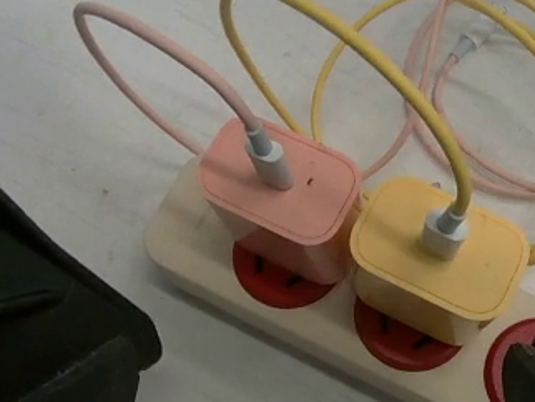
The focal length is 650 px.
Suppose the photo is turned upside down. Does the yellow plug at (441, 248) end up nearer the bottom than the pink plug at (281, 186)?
no
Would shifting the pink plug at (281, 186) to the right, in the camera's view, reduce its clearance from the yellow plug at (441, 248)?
yes
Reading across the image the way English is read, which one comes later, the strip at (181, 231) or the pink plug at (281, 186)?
the pink plug
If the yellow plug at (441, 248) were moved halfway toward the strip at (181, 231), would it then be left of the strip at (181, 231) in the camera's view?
no
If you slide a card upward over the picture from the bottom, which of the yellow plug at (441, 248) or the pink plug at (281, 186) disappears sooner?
the yellow plug
